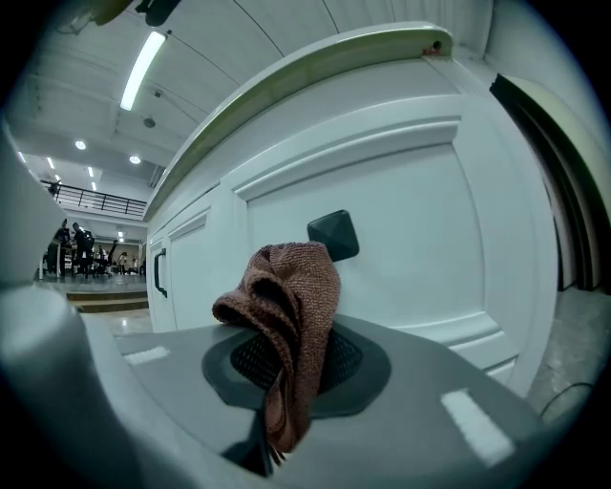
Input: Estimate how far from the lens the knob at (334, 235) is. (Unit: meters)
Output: 0.088
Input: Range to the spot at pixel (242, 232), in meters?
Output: 0.147
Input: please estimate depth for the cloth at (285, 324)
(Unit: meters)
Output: 0.075
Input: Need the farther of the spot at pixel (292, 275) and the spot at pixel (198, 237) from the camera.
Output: spot at pixel (198, 237)
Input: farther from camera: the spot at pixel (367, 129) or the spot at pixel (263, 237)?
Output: spot at pixel (263, 237)
